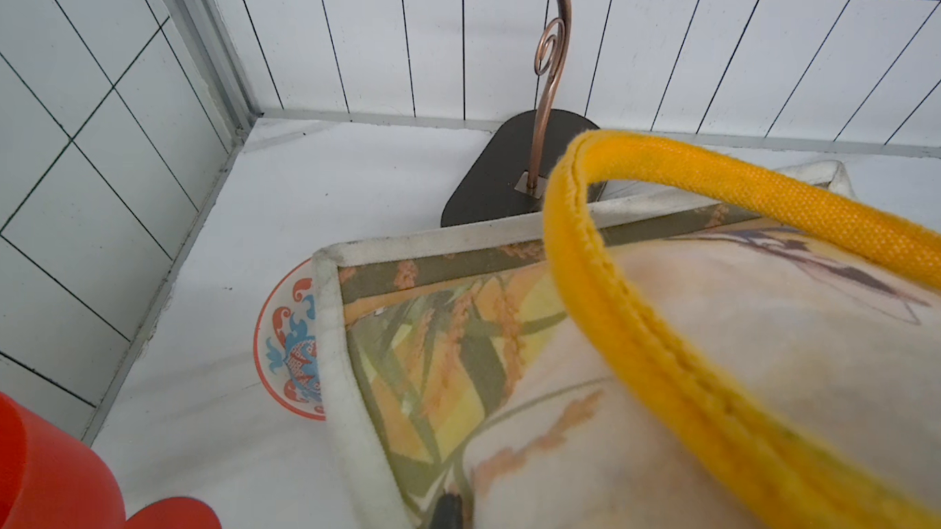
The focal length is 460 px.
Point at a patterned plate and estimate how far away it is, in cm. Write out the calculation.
Position in the image: (284, 328)
Edges: (280, 281), (291, 410)
Span in pixels = sqrt((291 - 280)^2 + (410 - 281)^2) = 129 px
Real span: about 8.4 cm
Depth = focal length * real span / span in pixels = 460 * 8.4 / 129 = 30.0 cm
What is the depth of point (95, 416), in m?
0.355
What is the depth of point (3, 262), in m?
0.287
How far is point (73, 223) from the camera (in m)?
0.334
